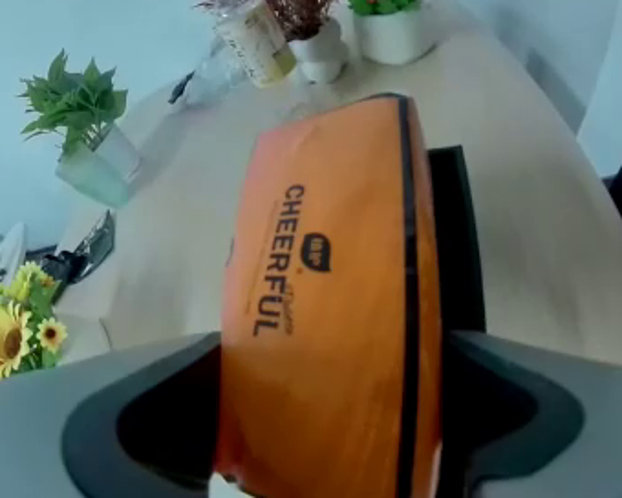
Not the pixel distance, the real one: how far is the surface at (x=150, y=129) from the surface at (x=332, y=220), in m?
They're about 0.714 meters apart.

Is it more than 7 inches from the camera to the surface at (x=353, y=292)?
no

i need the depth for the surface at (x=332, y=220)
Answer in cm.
I'd estimate 10.1 centimeters.

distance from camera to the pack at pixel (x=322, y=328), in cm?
Its depth is about 9.0 centimeters.

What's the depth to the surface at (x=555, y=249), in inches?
7.0 inches or so.

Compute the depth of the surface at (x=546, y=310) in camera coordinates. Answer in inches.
Somewhere near 6.7 inches.

